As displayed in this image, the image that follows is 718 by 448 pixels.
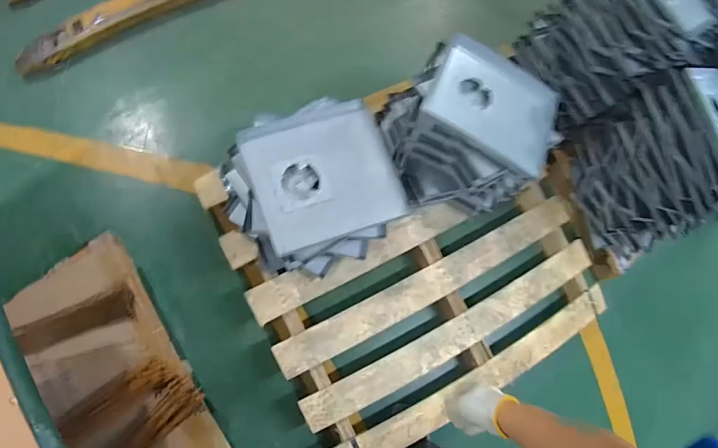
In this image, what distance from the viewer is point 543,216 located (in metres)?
1.380

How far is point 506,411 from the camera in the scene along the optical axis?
1.728 ft

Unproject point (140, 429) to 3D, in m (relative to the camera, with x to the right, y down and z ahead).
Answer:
(-0.527, 0.506, 0.898)

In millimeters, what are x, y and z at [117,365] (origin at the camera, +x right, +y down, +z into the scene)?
(-606, 353, 947)

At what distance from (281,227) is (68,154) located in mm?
826

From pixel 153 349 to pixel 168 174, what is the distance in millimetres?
538

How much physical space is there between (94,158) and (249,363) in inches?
32.17

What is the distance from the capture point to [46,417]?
1.505 ft

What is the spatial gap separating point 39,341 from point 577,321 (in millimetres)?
1627

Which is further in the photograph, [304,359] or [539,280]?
[539,280]

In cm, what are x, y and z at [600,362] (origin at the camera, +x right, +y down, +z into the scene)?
(87.7, 43.4, 132.7)

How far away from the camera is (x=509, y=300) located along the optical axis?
1.256 m

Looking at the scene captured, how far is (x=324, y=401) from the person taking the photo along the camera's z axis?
108.1cm

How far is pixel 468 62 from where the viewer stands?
108.1 centimetres

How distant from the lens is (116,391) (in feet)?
2.921

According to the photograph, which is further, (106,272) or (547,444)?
(106,272)

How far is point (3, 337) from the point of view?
0.459 meters

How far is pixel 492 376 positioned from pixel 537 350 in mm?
171

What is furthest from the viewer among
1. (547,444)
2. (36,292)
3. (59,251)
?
(59,251)

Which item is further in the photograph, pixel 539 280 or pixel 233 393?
pixel 539 280

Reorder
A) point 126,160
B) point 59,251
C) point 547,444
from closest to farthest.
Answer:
point 547,444, point 59,251, point 126,160

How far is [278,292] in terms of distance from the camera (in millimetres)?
1132

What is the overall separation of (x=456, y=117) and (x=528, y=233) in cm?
51.2
